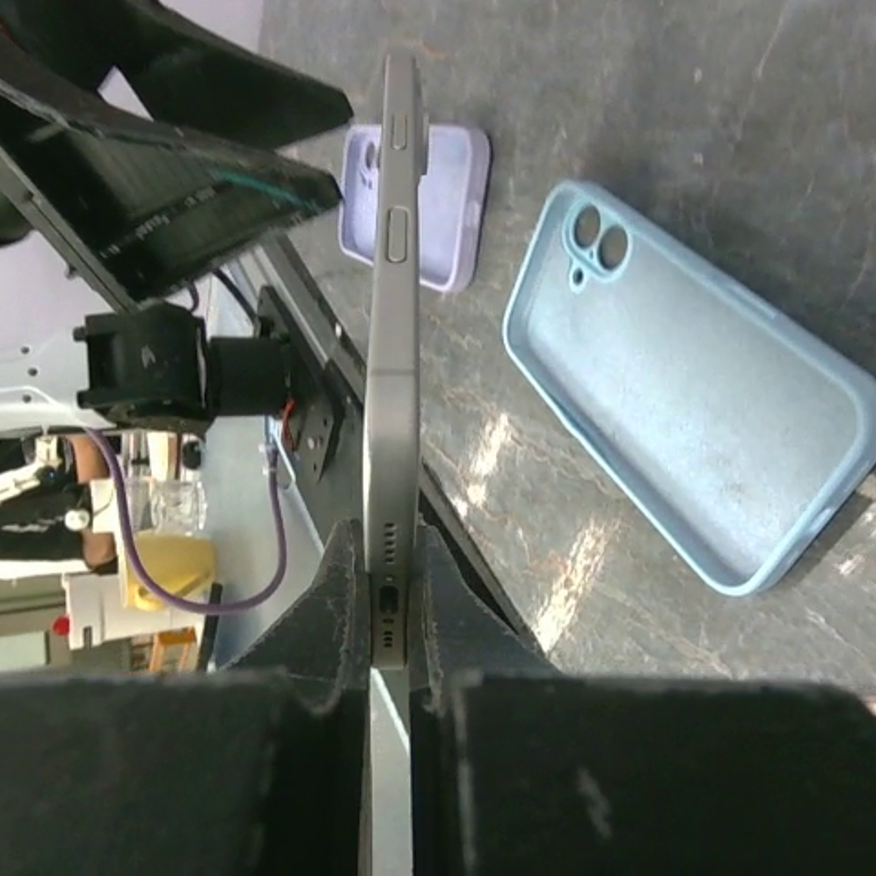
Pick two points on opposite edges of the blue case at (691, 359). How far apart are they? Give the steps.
Actual size ~ 7.5 cm
Edges: (610, 475), (742, 287)
Apparent size = sqrt((742 - 610)**2 + (475 - 287)**2) = 230 px
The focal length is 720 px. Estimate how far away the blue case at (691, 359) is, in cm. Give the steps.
Depth = focal length * actual size / apparent size = 720 * 7.5 / 230 = 23.5 cm
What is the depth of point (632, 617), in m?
0.260
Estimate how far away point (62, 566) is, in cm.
156.5
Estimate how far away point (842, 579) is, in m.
0.190
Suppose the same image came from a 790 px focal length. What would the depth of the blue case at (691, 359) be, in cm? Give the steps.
Depth = focal length * actual size / apparent size = 790 * 7.5 / 230 = 25.8 cm
